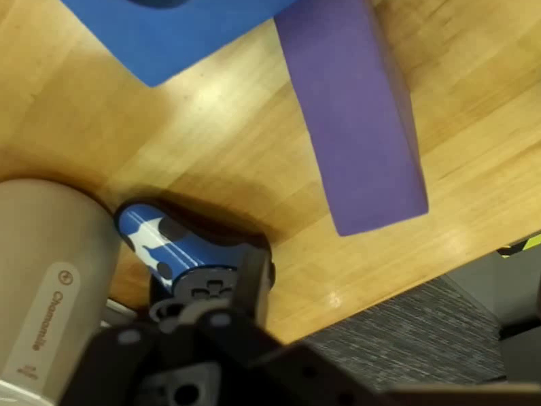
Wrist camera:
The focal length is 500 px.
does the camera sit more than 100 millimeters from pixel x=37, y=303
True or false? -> True
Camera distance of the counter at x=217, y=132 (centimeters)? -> 26.1
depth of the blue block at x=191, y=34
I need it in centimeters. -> 18.3
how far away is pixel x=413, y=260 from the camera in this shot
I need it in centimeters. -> 31.2
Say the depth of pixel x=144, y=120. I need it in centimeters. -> 26.0
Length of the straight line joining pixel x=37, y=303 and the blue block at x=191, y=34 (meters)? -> 0.146
